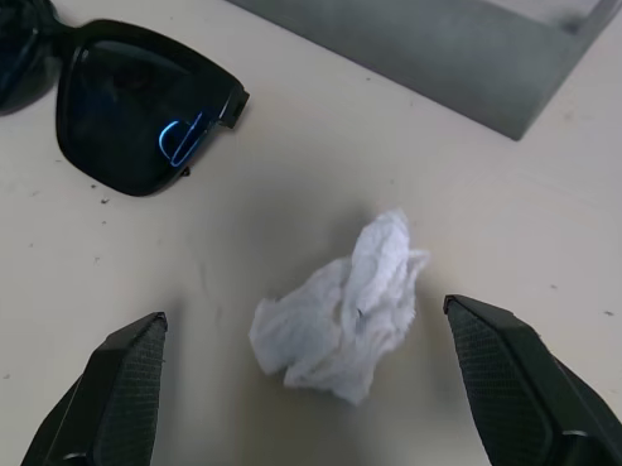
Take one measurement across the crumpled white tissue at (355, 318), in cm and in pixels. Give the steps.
True size ≈ 4.9 cm
Endpoints: (285, 370), (420, 272)
Size in pixels = √((420 - 285)² + (370 - 272)²) = 167 px
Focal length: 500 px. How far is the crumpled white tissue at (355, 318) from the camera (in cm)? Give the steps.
Depth = focal length · true size / size in pixels = 500 · 4.9 / 167 = 14.7 cm
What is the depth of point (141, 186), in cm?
17.3
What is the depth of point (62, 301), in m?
0.165
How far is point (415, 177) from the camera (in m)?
0.168
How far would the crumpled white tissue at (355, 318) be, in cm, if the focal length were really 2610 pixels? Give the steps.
Depth = focal length · true size / size in pixels = 2610 · 4.9 / 167 = 76.6 cm
